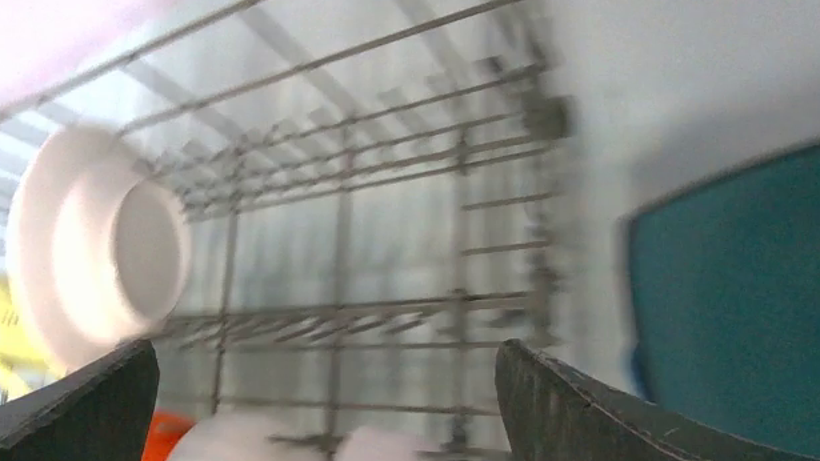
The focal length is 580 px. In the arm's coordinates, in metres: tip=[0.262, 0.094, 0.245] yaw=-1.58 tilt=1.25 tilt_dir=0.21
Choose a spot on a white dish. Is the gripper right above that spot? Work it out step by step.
White dish: at (99, 236)
Going straight down, the gripper lands at: (545, 413)
Gap right in the picture ~ -0.219 m
Gap up in the picture ~ 0.108 m
Picture right, in the arm's axes = (cos(yaw), sin(yaw)) = (cos(-1.58), sin(-1.58)) = (-0.009, -1.000)
Picture up, in the arm's axes = (-sin(yaw), cos(yaw)) = (1.000, -0.009)
Move = gap right * picture right + gap up * picture up = -0.219 * (-0.009, -1.000) + 0.108 * (1.000, -0.009) = (0.110, 0.218) m
Goal = tip + move = (0.262, 0.094) + (0.110, 0.218) = (0.372, 0.312) m
Distance to move = sqrt(0.110**2 + 0.218**2) = 0.244 m
Lined up (within 0.02 m)? 0.244 >= 0.02, so no
